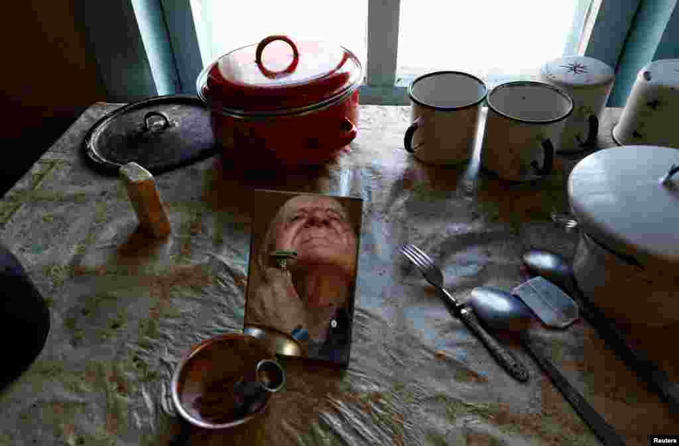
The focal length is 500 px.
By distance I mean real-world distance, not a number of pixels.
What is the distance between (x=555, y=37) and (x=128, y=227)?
1.04m

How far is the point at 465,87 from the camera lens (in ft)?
2.71

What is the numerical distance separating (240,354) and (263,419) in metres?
0.07

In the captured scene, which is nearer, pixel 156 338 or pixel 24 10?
pixel 156 338

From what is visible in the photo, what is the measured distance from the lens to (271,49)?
31.7 inches

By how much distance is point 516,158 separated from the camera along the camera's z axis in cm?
76

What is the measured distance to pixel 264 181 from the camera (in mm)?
815

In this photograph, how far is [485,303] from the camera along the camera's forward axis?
60 centimetres

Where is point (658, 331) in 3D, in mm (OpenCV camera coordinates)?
(362, 124, 568)

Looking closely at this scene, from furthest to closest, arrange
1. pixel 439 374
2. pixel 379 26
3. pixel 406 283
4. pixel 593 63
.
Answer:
pixel 379 26
pixel 593 63
pixel 406 283
pixel 439 374

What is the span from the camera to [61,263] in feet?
2.26

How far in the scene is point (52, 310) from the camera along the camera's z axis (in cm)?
62

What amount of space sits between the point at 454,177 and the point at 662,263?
376 mm

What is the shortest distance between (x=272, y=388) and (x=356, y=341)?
0.41ft

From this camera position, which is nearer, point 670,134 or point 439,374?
point 439,374

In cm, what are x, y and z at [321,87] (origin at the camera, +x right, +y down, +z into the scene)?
(-3, -20, 73)

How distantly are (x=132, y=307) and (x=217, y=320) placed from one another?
0.11m

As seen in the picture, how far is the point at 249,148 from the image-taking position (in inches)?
30.4

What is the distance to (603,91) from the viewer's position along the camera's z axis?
76 cm

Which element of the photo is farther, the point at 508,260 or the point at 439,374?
the point at 508,260

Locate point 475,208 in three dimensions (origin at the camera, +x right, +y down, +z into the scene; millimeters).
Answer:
(205, -22, 752)

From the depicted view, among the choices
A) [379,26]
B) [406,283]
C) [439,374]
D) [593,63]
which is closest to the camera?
[439,374]

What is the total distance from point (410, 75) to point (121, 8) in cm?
67
